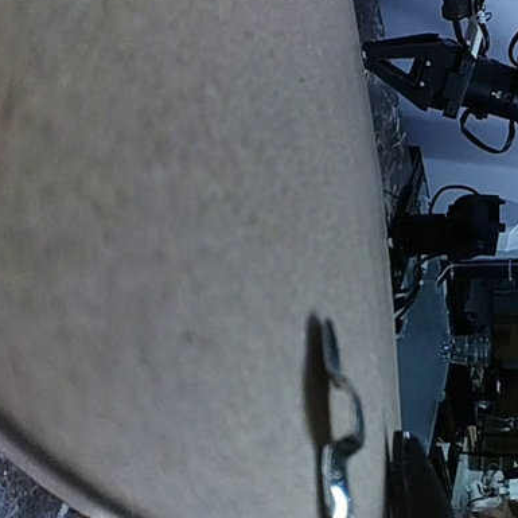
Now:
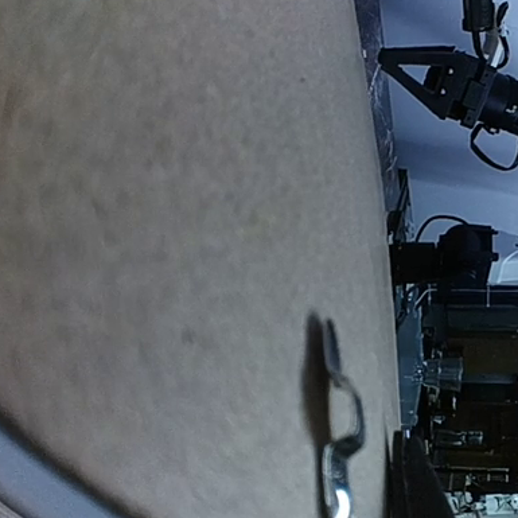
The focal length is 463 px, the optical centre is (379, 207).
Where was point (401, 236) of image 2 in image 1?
[413, 209]
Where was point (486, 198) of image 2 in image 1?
[499, 170]
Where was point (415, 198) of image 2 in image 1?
[429, 172]
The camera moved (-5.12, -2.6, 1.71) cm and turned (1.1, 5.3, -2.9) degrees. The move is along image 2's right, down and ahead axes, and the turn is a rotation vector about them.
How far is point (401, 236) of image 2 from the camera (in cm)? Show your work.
In image 1: (413, 209)
Lens distortion: small
With the camera's turn undone = (413, 209) rotated by (-1.1, -5.3, 2.9) degrees = (370, 219)
Disparity in x = 370 - 401 = -31 px
Pixels from centre = 370 - 379 = -9 px
Depth = (focal length × move right - pixels from centre × move ahead) / disparity = (463 × (-5.12) - (-9) × 1.71) / (-31) = (-2370.56 - (-15.39)) / (-31) = -2355.17 / (-31) = 76.0 cm
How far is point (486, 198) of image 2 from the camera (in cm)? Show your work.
In image 1: (499, 170)
Lens distortion: small
With the camera's turn undone = (499, 170) rotated by (-1.1, -5.3, 2.9) degrees = (456, 184)
Disparity in x = 456 - 486 = -30 px
Pixels from centre = 456 - 379 = 77 px
Depth = (focal length × move right - pixels from centre × move ahead) / disparity = (463 × (-5.12) - 77 × 1.71) / (-30) = (-2370.56 - 131.67) / (-30) = -2502.23 / (-30) = 83.4 cm
